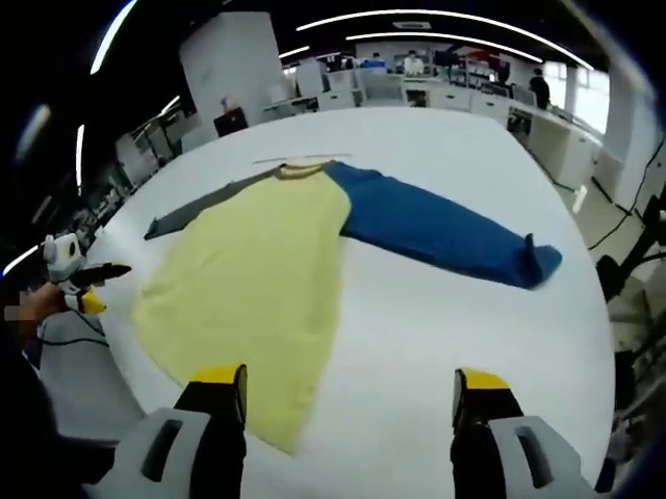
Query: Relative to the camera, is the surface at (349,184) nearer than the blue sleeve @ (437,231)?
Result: No.
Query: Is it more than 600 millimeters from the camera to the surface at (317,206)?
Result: No.
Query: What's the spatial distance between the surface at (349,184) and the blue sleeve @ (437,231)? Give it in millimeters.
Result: 166 millimeters.
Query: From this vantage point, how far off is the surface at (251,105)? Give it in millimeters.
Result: 2144 millimeters.
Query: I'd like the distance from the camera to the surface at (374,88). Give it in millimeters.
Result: 1661 millimeters.
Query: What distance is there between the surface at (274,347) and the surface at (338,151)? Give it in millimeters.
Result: 428 millimeters.
